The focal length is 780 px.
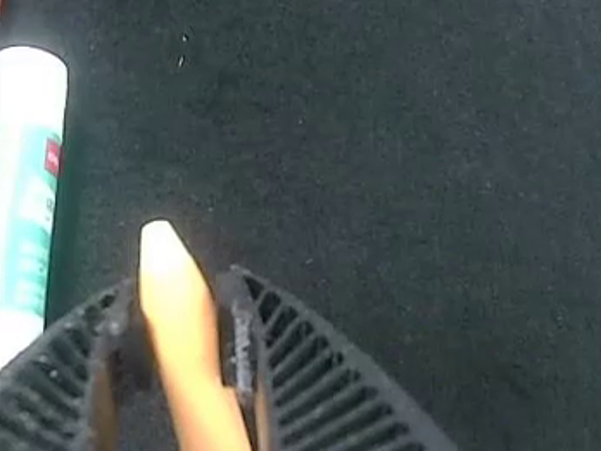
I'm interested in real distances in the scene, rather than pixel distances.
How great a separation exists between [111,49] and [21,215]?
0.068m

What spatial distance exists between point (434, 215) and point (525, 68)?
0.071 metres

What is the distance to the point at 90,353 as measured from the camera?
114 millimetres

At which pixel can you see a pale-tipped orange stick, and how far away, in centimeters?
(206, 431), 13.0 centimeters

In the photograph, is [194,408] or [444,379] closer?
[194,408]

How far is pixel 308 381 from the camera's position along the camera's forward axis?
0.108m

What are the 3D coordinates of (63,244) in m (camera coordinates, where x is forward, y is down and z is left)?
(0.195, 0.005, 0.060)

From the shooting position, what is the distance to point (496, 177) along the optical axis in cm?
24.9

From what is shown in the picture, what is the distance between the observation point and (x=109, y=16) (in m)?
0.225

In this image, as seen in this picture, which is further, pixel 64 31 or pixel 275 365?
pixel 64 31

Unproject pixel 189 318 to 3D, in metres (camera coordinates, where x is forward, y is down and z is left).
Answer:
(0.131, 0.016, 0.019)

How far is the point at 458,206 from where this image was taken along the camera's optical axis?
0.241m

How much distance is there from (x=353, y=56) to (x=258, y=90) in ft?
0.120

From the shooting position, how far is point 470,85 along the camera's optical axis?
26.1cm

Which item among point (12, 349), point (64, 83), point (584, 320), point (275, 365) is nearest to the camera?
point (275, 365)

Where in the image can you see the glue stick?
(11, 208)

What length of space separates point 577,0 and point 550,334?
0.428ft

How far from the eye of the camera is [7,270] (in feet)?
0.554

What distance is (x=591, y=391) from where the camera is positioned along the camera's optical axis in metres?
0.231
